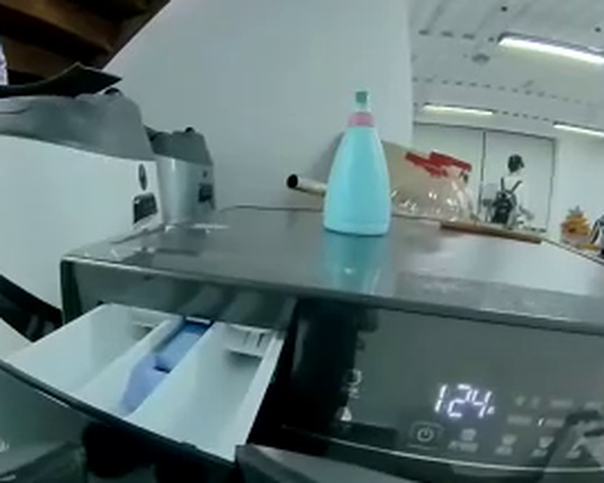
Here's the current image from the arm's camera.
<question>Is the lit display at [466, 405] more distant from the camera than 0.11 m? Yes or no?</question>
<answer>Yes</answer>
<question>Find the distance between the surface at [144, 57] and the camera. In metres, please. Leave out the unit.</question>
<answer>1.496</answer>
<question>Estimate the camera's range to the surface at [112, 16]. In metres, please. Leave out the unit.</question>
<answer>1.379</answer>
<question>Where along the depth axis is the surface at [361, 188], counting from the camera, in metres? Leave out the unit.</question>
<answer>0.431</answer>
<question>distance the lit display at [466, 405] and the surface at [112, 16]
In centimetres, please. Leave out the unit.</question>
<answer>196.8</answer>
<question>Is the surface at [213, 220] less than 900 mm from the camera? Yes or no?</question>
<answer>Yes</answer>
